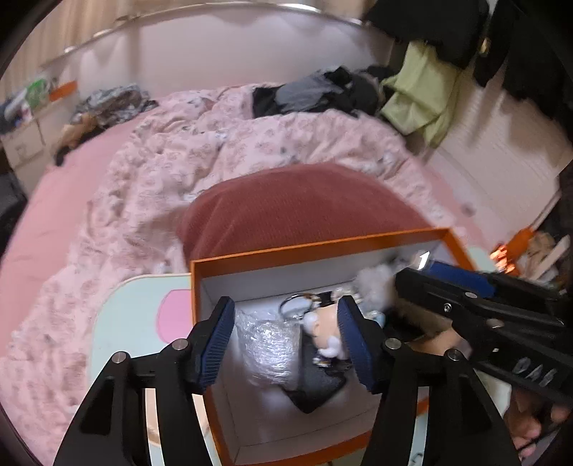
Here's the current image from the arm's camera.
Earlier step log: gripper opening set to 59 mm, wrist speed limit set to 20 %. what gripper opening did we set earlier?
59 mm
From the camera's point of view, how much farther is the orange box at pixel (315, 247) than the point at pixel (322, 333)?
2.4 centimetres
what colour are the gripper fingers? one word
Black
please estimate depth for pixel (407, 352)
6.7 centimetres
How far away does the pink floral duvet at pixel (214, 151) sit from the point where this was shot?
47.6 centimetres
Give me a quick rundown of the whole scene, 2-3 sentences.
An open bin full of small mixed items sits on a pale table, with black gripper fingers reaching in from the bottom and right. Behind it is a bed with rumpled patterned bedding, a rounded cushion and some dark clothes on top. More clothes hang at the upper right.
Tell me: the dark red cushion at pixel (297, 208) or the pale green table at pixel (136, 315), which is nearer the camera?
The pale green table
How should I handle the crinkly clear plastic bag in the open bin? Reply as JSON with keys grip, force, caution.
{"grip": "pinch a loose fold of the plastic from above", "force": "light", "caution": "lift slowly, it may slip or snag on nearby items"}
